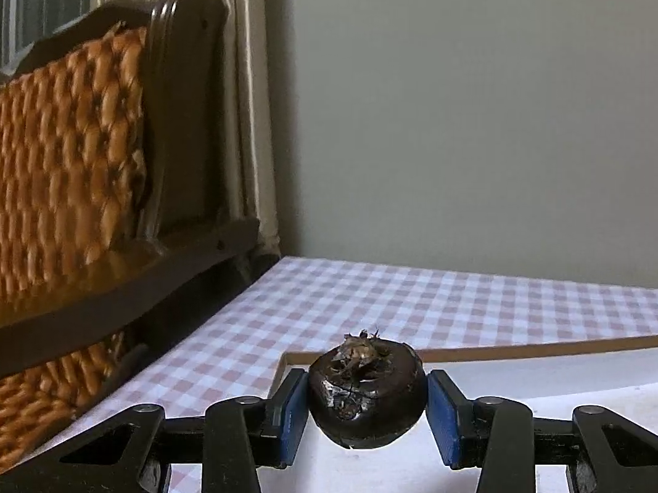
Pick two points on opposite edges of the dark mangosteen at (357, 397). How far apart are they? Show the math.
Real size ≈ 3.9 cm
Opposite edges: (320, 428), (415, 352)
Apparent size = √((415 - 320)² + (428 - 352)²) = 122 px
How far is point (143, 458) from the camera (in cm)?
7.3
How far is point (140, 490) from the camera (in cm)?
6.2
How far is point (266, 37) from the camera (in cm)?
57.6
